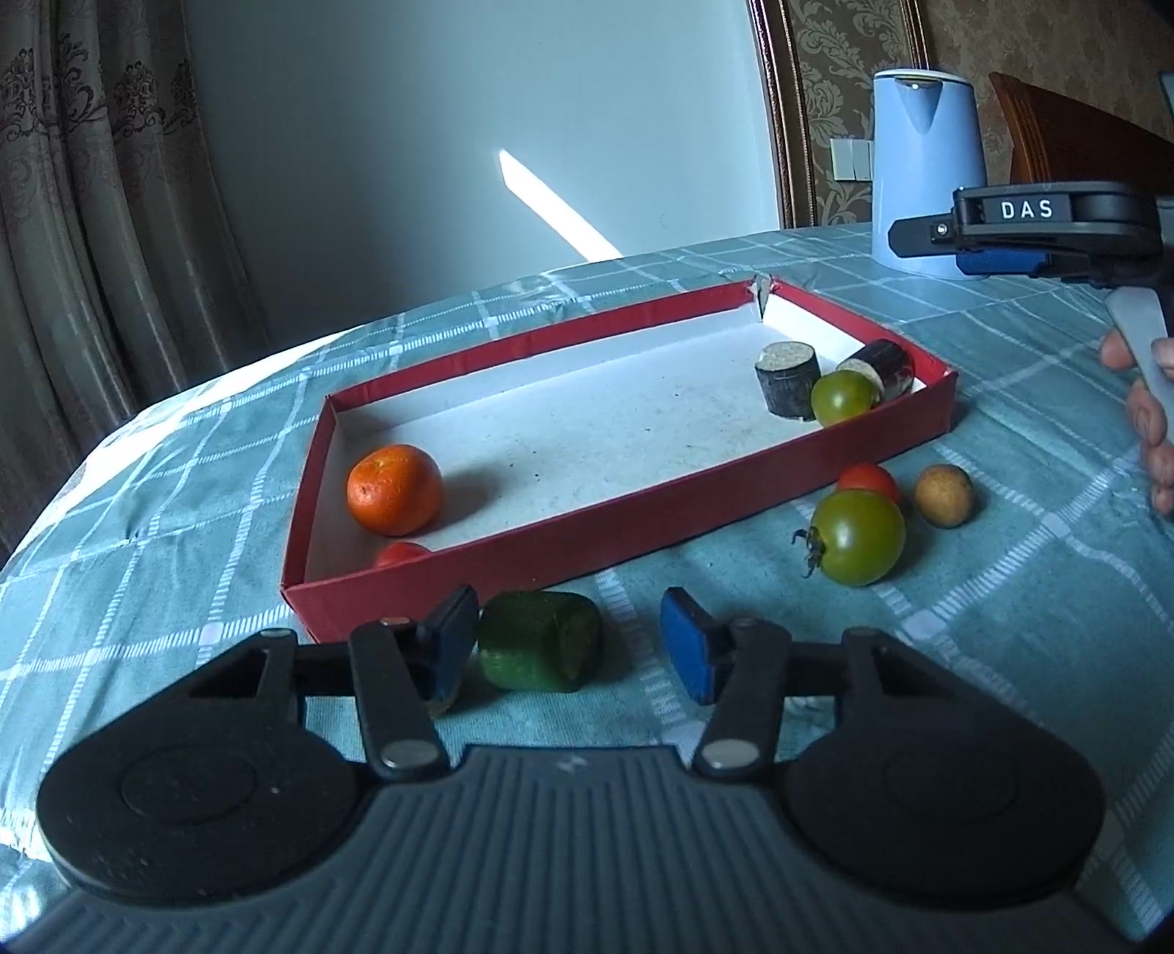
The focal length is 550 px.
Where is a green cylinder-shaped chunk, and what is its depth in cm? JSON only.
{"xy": [539, 649], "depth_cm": 14.8}
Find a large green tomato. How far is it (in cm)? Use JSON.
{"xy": [858, 537], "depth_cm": 16.1}
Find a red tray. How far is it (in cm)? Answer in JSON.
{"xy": [616, 506], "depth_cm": 18.6}
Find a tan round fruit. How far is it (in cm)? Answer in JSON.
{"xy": [943, 495], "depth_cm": 17.6}
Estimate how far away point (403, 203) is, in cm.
104.3
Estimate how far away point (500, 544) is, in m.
0.18
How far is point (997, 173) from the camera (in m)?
0.87
